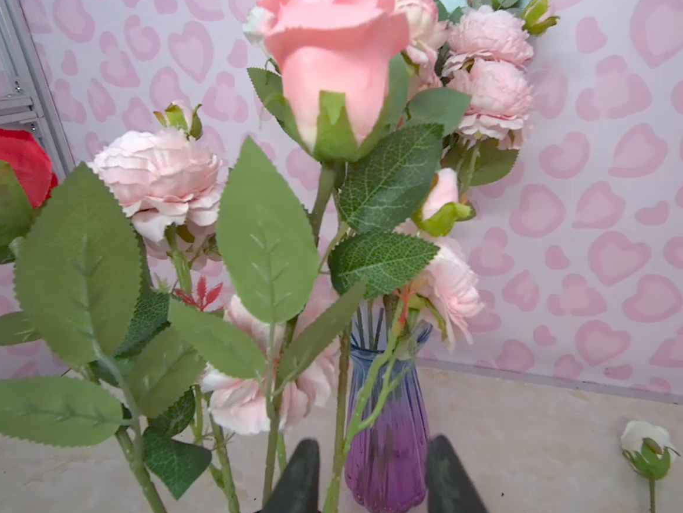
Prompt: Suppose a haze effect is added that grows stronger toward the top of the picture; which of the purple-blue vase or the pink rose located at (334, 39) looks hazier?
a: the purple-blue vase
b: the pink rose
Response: b: the pink rose

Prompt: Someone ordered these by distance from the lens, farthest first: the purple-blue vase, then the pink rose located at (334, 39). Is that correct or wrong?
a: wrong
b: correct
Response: b: correct

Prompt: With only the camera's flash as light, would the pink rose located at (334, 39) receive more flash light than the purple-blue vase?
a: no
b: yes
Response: b: yes

